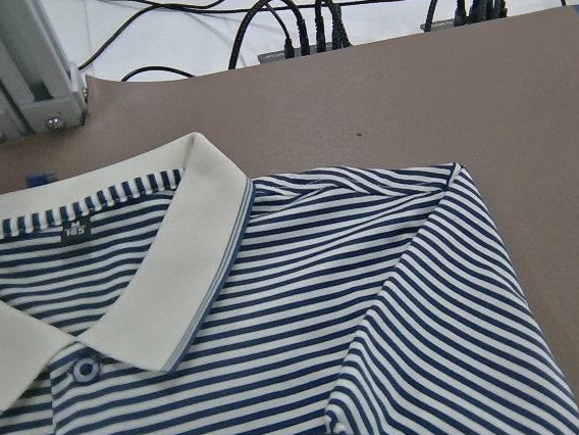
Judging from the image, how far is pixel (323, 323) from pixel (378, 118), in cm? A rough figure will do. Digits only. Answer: 14
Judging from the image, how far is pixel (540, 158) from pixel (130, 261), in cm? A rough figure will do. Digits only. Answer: 24
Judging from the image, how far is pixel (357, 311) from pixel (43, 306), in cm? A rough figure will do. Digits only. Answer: 15
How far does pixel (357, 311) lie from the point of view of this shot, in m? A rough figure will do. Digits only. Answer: 0.23
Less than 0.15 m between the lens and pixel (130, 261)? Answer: No
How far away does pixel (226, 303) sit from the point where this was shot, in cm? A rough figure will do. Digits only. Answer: 23
